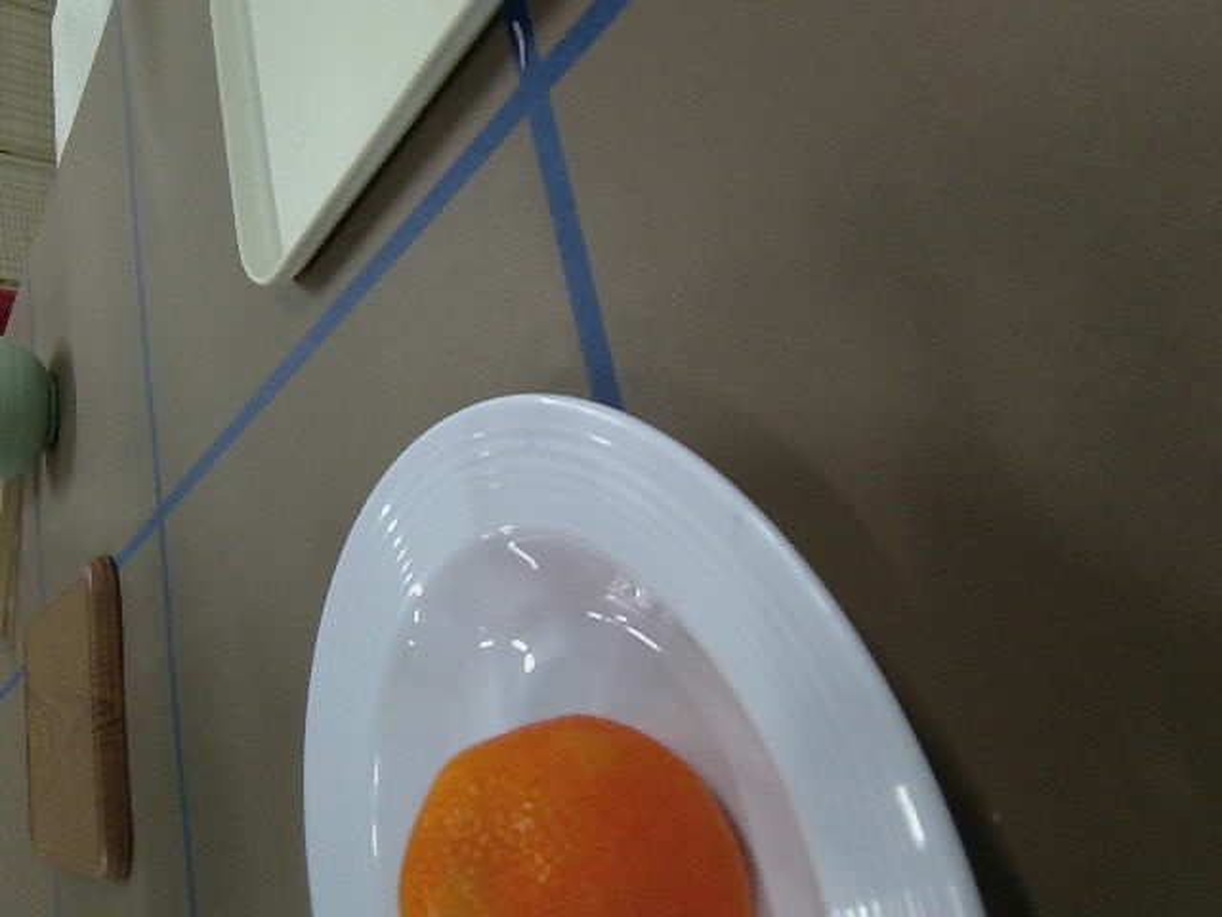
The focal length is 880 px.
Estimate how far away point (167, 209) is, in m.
0.532
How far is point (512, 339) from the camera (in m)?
0.260
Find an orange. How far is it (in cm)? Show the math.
Location: (569, 816)
Edges: (421, 815), (722, 815)
Span in pixels = 722 − 421 = 301 px
True span ≈ 6.1 cm
Distance = focal length × true span ÷ span in pixels = 880 × 6.1 ÷ 301 = 17.8 cm
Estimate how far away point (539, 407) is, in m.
0.189
